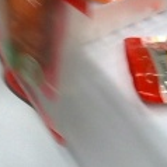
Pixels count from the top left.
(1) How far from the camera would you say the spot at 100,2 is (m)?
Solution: 0.394 metres
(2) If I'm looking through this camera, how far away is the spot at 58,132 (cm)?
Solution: 26.3 centimetres
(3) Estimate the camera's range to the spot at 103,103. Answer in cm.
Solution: 29.2 centimetres
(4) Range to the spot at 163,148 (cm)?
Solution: 26.4 centimetres
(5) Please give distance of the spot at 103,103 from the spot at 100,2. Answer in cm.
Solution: 16.1 centimetres
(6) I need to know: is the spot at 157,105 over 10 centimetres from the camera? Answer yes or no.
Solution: Yes
